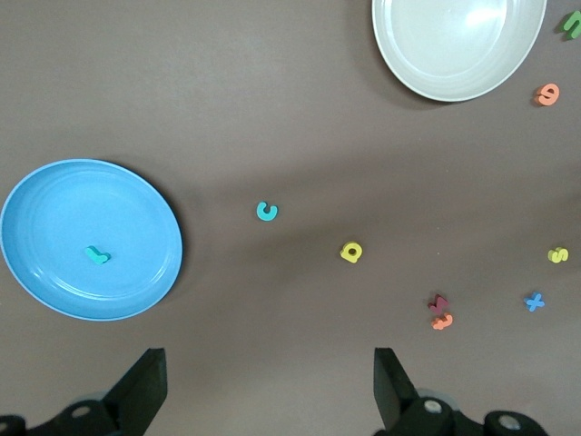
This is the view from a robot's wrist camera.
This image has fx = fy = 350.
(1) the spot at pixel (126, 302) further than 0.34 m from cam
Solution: Yes.
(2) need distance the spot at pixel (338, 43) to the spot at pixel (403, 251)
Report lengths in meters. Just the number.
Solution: 0.275
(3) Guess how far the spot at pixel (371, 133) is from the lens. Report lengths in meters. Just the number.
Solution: 0.430
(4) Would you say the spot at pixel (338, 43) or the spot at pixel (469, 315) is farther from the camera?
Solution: spot at pixel (469, 315)
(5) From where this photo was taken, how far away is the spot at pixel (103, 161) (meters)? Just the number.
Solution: 0.402
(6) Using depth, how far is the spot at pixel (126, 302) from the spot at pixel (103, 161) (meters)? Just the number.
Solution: 0.174
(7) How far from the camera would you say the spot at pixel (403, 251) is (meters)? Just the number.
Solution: 0.479
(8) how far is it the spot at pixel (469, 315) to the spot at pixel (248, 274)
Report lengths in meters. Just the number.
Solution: 0.335
